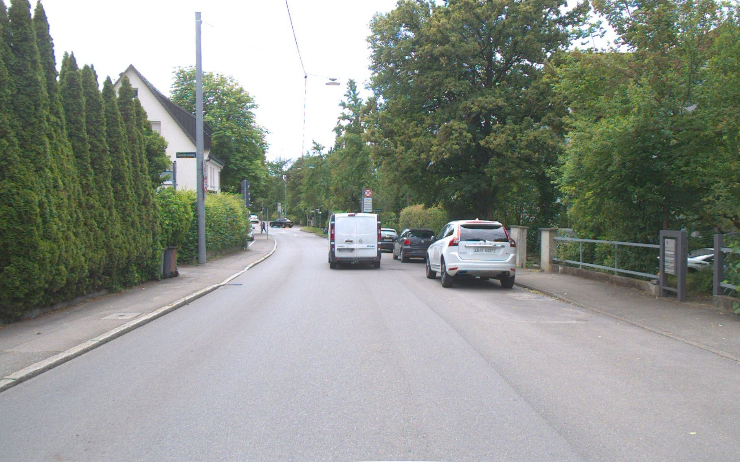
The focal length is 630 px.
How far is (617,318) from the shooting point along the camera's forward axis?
1069 cm

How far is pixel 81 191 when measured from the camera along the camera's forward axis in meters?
12.3

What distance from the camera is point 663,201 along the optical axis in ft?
46.4

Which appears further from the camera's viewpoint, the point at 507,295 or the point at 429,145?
the point at 429,145

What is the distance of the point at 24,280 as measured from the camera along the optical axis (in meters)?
9.60

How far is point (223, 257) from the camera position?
28.4 metres

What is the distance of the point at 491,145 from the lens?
79.7ft

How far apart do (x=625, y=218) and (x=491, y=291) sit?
150 inches

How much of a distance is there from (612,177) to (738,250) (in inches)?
239

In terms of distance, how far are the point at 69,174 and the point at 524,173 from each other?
2163cm

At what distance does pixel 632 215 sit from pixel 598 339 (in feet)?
24.0

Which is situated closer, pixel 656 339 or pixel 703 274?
pixel 656 339

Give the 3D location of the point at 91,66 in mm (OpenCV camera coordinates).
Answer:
(-6344, -3567, 14496)

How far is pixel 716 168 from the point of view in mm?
11462

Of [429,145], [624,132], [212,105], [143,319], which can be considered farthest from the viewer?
[212,105]

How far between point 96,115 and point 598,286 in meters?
11.8

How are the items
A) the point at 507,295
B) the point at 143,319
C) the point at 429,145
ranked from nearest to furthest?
the point at 143,319
the point at 507,295
the point at 429,145

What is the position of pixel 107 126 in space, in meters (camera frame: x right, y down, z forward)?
(-5.87, -2.22, 14.20)

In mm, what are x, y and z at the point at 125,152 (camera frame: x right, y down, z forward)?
(-5726, -1761, 14879)

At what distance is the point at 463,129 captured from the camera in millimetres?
25376

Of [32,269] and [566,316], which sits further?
[566,316]

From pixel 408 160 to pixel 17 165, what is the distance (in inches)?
733

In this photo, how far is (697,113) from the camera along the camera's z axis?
1412cm
